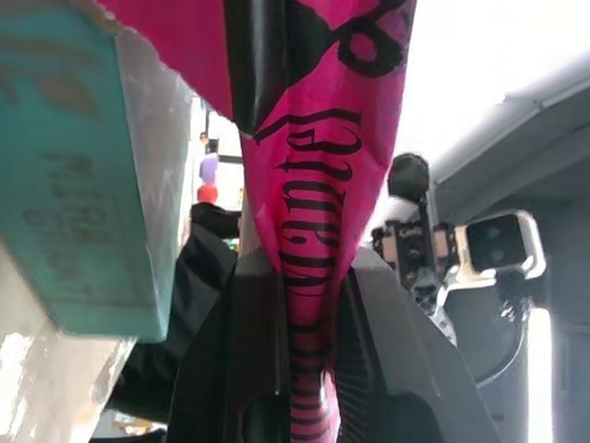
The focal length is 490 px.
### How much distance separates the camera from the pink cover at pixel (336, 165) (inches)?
~2.5 inches

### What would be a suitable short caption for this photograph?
Pink lettered item at a robot gripper

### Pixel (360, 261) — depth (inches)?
~3.2 inches

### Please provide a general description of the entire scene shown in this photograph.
A bright pink, flexible-looking item with black lettering and markings extends down the middle of the view, in front of dark gripper fingers. A teal, box-like object with faint writing is at the left, beside a pale surface. Behind them are a dark area, some small colourful items, mechanical equipment at the right and bright lights.

